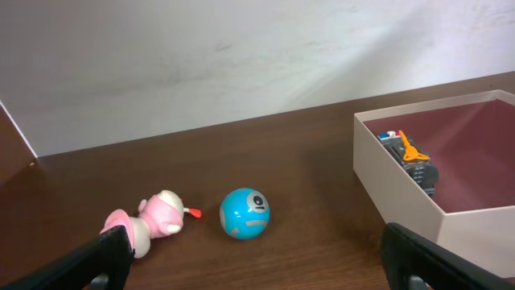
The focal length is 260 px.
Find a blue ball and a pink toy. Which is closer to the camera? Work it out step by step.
Blue ball: pixel (244, 208), depth ≈ 28.8 cm
Pink toy: pixel (158, 224), depth ≈ 32.0 cm
Comparison: 28.8 < 32.0
Answer: blue ball
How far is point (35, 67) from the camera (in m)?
0.55
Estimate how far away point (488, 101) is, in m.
0.34
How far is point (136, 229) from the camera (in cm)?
29.9
